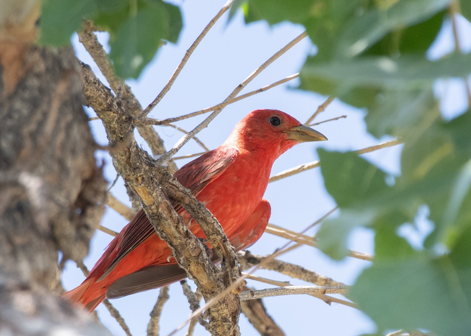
1. Which is farther away in this picture, the red bird seen at 216,190 or the surface at 176,24?
The red bird seen at 216,190.
2. Depth to the surface at 378,179, please.
243 mm.
3. Need depth of the surface at 143,8 from the camera.
252 mm.
4. At what distance from the camera does the surface at 97,197 appear?
270 mm.
5. Distance, the surface at 378,179 to the red bird seen at 216,190?
206 mm.
6. Kindly provide the distance between the surface at 97,197 and the surface at 143,8.
66 mm.
